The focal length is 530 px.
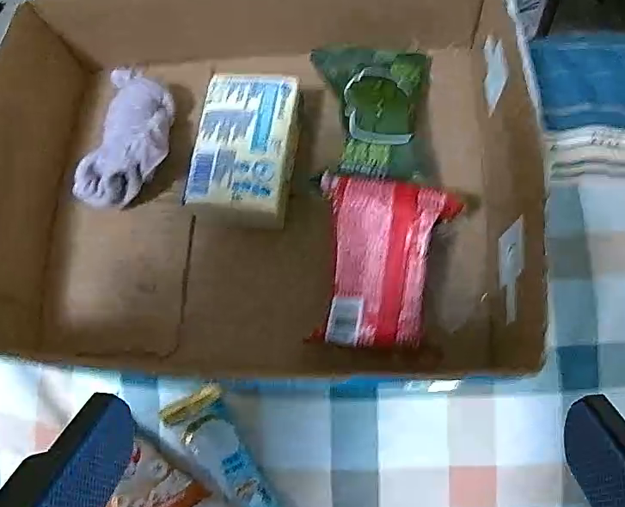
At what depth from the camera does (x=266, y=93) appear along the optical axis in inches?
12.38

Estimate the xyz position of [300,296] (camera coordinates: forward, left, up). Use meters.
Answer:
(0.324, 0.007, -0.026)

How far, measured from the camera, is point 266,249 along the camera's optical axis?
335mm

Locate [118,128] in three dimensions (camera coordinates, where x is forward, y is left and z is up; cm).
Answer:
(32.7, 12.9, 8.1)

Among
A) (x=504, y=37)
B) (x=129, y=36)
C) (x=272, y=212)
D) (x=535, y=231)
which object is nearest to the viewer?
(x=535, y=231)

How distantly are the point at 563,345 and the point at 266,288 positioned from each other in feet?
0.610

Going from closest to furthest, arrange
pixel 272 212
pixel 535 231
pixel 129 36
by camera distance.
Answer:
pixel 535 231, pixel 272 212, pixel 129 36

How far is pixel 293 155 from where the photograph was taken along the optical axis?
0.334 m

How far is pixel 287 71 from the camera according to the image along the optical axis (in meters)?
0.367

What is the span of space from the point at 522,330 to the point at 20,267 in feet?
1.050

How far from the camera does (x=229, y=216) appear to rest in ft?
1.061

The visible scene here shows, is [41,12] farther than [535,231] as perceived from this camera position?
Yes

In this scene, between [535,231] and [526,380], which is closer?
[535,231]

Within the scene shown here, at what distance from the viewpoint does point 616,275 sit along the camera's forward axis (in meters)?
0.298

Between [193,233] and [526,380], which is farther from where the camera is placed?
[193,233]

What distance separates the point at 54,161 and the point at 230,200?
169 millimetres

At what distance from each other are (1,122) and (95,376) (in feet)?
0.604

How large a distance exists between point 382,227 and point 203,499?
196 mm

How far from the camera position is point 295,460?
0.298 meters

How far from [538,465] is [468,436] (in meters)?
0.047

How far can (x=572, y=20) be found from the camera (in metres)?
1.009

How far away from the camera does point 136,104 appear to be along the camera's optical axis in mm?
331

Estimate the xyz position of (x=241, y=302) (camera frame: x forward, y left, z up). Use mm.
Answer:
(328, 44, -31)
